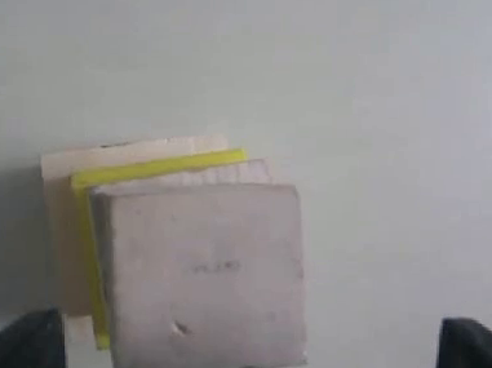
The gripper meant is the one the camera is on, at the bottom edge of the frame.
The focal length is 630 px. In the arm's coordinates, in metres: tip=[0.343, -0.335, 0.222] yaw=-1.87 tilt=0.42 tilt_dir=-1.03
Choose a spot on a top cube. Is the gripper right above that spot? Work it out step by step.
Top cube: pixel (203, 283)
Going straight down, the gripper lands at: (244, 344)
Offset right in the image ~ -0.008 m
Offset up in the image ~ 0.013 m
Image right, in the arm's axes = (cos(yaw), sin(yaw)) = (cos(-1.87), sin(-1.87)) = (-0.295, -0.956)
Image up, in the arm's axes = (-sin(yaw), cos(yaw)) = (0.956, -0.295)
Move = offset right * image right + offset up * image up = -0.008 * (-0.295, -0.956) + 0.013 * (0.956, -0.295) = (0.015, 0.004) m
Target = tip + move = (0.343, -0.335) + (0.015, 0.004) = (0.358, -0.331) m
Length of the move = sqrt(0.015**2 + 0.004**2) = 0.016 m
Lined up (within 0.02 m)? 0.016 < 0.02, so yes
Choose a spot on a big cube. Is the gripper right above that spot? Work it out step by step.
Big cube: pixel (65, 234)
Going straight down, the gripper lands at: (244, 344)
Offset right in the image ~ -0.035 m
Offset up in the image ~ 0.007 m
Image right, in the arm's axes = (cos(yaw), sin(yaw)) = (cos(-1.87), sin(-1.87)) = (-0.295, -0.956)
Image up, in the arm's axes = (-sin(yaw), cos(yaw)) = (0.956, -0.295)
Move = offset right * image right + offset up * image up = -0.035 * (-0.295, -0.956) + 0.007 * (0.956, -0.295) = (0.017, 0.031) m
Target = tip + move = (0.343, -0.335) + (0.017, 0.031) = (0.360, -0.304) m
Length of the move = sqrt(0.017**2 + 0.031**2) = 0.035 m
Lined up (within 0.02 m)? 0.035 >= 0.02, so no
